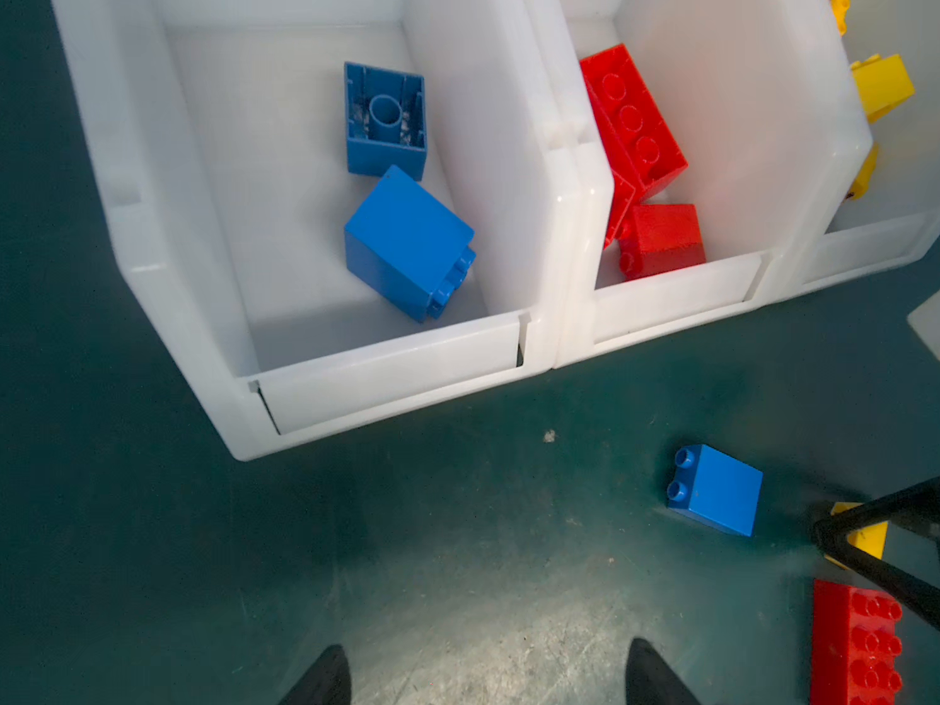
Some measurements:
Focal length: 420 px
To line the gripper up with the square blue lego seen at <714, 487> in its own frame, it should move 112mm right and 39mm down.
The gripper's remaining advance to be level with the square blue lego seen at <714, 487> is 103mm.
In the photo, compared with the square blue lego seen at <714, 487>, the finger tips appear lower.
